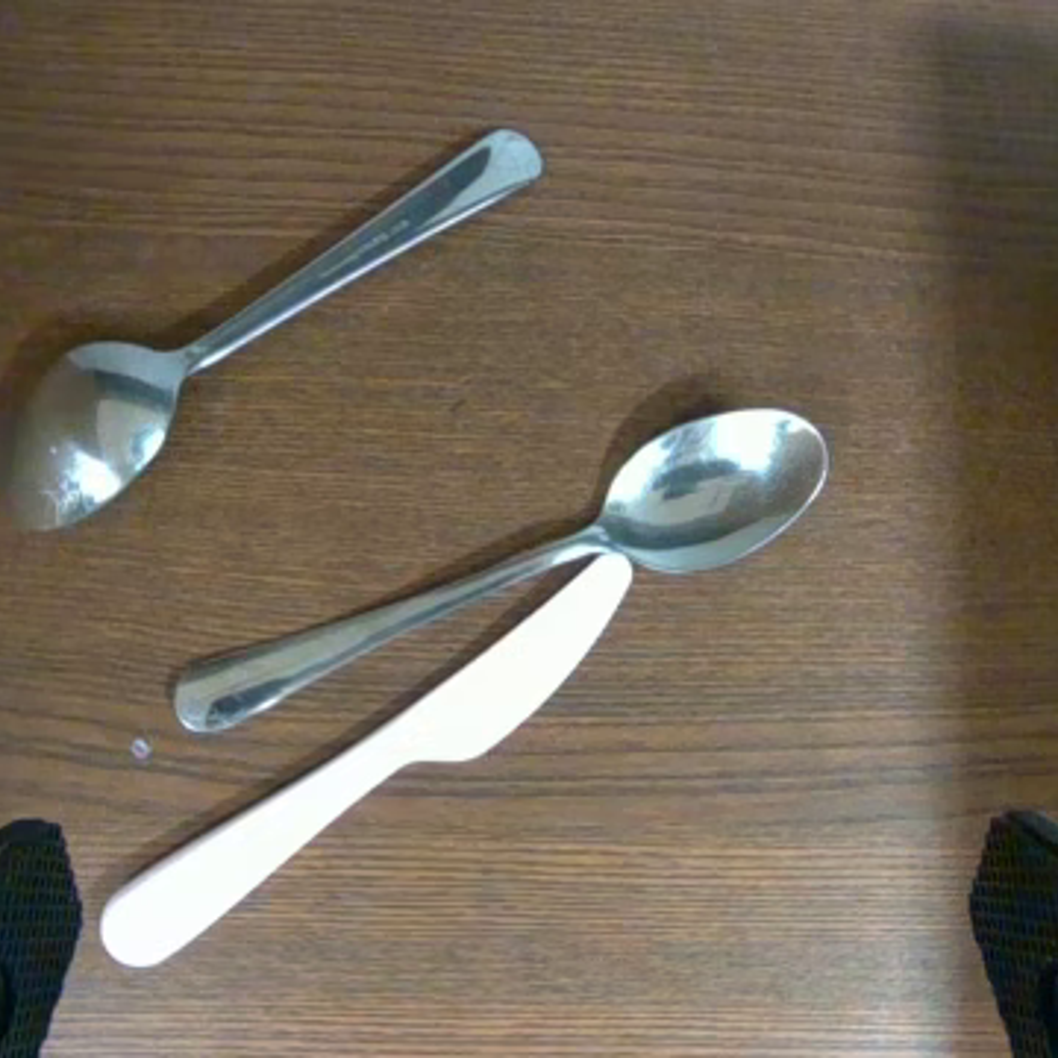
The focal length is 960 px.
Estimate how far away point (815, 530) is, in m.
0.283
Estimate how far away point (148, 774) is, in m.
0.267
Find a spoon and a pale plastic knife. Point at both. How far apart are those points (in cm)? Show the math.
Spoon: pixel (715, 486), depth ≈ 27.8 cm
Pale plastic knife: pixel (454, 724), depth ≈ 27.0 cm
Offset across the image ≈ 10.1 cm
Depth offset = 27.8 − 27.0 = 0.8 cm
Straight-line distance = √(offset across the image² + depth offset²) = √(10.1² + 0.8²) = 10.1 cm
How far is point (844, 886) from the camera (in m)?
0.272
